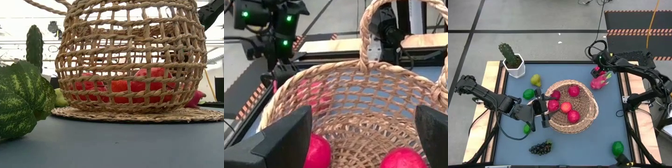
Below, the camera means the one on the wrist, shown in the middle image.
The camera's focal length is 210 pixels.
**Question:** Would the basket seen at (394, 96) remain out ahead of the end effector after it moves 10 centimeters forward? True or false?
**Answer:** true

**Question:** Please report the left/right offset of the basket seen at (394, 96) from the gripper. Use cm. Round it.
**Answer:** 8 centimeters right

